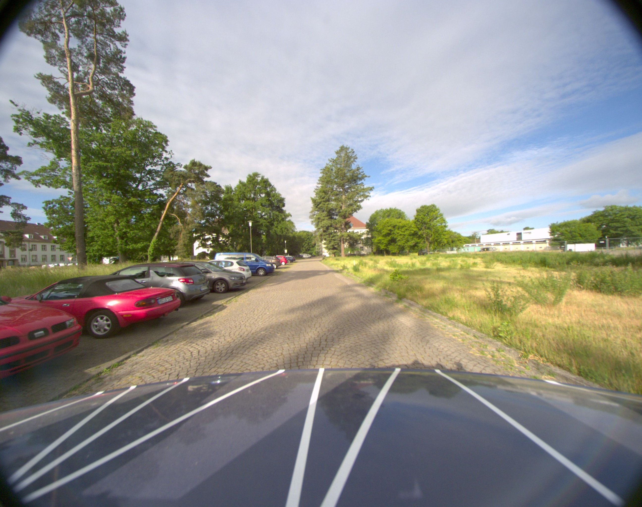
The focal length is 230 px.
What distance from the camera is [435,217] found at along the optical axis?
47.9 m

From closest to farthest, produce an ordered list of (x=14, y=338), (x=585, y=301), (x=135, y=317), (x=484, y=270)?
1. (x=14, y=338)
2. (x=135, y=317)
3. (x=585, y=301)
4. (x=484, y=270)

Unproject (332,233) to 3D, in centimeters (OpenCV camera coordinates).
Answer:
(261, -613, 6000)

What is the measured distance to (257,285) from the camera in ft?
44.2

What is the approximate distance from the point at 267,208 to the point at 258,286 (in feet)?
179

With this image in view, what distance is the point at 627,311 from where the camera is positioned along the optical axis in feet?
17.7

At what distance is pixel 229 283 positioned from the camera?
1000cm

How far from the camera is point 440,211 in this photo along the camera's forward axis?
49600 mm

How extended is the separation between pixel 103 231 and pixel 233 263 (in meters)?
37.7

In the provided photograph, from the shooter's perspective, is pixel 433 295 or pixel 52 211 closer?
pixel 433 295

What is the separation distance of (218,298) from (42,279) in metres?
9.18

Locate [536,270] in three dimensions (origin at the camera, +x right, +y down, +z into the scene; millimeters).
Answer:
(13589, 919, 14314)

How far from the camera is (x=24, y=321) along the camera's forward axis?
11.3 ft

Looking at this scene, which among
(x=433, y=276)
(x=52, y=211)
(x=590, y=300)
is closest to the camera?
(x=590, y=300)

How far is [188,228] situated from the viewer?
136 ft

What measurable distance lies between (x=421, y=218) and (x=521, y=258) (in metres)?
31.0

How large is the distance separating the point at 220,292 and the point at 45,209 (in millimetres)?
70713

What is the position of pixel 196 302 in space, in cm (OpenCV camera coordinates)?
(-475, 176, 853)

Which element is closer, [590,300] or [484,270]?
[590,300]

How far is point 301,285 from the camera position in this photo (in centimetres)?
1221

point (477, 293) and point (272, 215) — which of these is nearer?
point (477, 293)

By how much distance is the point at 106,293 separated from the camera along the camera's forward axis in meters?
4.94

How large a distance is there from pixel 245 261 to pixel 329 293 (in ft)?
35.1
